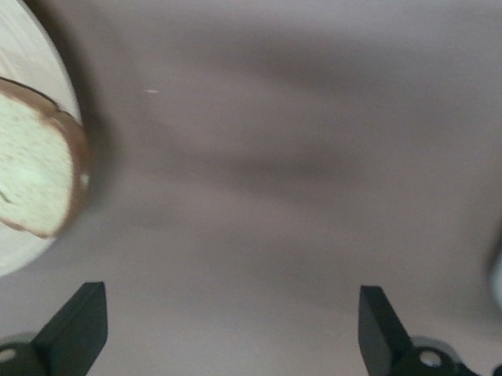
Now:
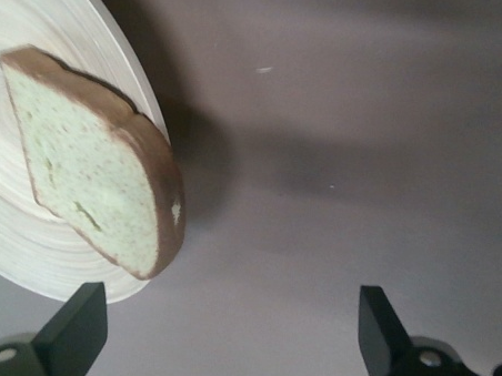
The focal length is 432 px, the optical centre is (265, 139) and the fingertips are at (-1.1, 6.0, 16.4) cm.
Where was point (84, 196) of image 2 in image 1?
[1, 174]
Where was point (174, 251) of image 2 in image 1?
[76, 214]
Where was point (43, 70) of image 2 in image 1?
out of view
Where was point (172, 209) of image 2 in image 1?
[83, 178]
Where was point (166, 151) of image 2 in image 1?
[83, 137]
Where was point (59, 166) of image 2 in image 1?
out of view
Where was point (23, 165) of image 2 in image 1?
out of view
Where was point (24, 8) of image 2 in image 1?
out of view
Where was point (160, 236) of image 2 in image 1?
[71, 198]
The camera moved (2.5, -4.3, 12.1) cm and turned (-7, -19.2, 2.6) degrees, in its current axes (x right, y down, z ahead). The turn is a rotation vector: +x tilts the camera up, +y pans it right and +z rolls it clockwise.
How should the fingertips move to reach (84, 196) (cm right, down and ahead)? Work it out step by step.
Match in image 1: (1, 174)
Lens distortion: small
Without the rotation = (1, 174) rotated by (7, 19.2, -2.6) degrees = (172, 127)
Parallax in x = 172 - 84 = 88 px
Pixels from centre = 172 - 265 = -93 px
Depth = (focal length * move right - pixels from centre * move ahead) / parallax = (432 * 2.5 - (-93) * 12.1) / 88 = (1080 - (-1125.3)) / 88 = 2205.3 / 88 = 25.1 cm
Right of the camera = (x - centre x) * depth / focal length = (84 - 265) * 25.1 / 432 = -10.5 cm
Down from the camera = (y - centre y) * depth / focal length = (196 - 139) * 25.1 / 432 = 3.3 cm
Offset = (right, down, depth) - fingertips = (-10.5, 3.3, 25.1) - (-1.1, 6.0, 16.4) = (-9.4, -2.7, 8.7) cm
Between the fingers? no
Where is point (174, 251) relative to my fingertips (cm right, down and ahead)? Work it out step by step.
Match in image 1: (76, 214)
Lens distortion: small
Without the rotation = (76, 214) rotated by (7, 19.2, -2.6) degrees = (235, 161)
Parallax in y = 161 - 251 = -90 px
Pixels from centre = 161 - 139 = 22 px
Depth = (focal length * move down - pixels from centre * move ahead) / parallax = (432 * (-4.3) - 22 * 12.1) / (-90) = (-1857.6 - 266.2) / (-90) = -2123.8 / (-90) = 23.6 cm
Right of the camera = (x - centre x) * depth / focal length = (174 - 265) * 23.6 / 432 = -5.0 cm
Down from the camera = (y - centre y) * depth / focal length = (251 - 139) * 23.6 / 432 = 6.1 cm
Offset = (right, down, depth) - fingertips = (-5.0, 6.1, 23.6) - (-1.1, 6.0, 16.4) = (-3.9, 0.1, 7.2) cm
Between the fingers? no
